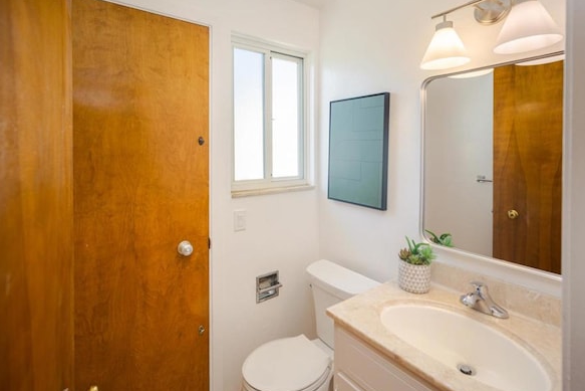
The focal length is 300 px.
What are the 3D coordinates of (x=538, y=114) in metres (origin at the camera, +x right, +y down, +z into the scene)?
(0.87, -0.29, 1.07)

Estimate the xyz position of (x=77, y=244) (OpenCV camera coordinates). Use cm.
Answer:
(-88, 20, 120)

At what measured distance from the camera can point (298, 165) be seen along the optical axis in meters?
2.08

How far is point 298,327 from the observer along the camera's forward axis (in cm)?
201

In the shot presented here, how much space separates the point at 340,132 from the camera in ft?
5.98

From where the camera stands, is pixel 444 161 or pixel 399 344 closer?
pixel 399 344

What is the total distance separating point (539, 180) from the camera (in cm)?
107

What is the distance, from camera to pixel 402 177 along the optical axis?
1519 millimetres

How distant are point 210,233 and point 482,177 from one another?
1.29 m

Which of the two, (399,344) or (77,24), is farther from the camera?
(77,24)

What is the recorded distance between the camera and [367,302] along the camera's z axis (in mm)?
1236

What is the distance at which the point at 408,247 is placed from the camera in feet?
4.92

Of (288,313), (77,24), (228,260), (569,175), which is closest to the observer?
(569,175)

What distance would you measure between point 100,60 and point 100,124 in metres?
0.26

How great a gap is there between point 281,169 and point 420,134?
0.91 meters

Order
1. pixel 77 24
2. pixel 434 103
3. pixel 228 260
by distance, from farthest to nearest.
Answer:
pixel 228 260 → pixel 434 103 → pixel 77 24

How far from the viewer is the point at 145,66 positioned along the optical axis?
1301 millimetres

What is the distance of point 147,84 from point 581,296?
59.1 inches

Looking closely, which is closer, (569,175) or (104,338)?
(569,175)

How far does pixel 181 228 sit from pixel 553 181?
4.99ft

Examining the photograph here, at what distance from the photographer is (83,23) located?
1.15 m

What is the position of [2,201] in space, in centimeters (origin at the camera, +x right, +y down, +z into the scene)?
(-27, 1, 27)

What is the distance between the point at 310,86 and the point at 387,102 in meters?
0.64
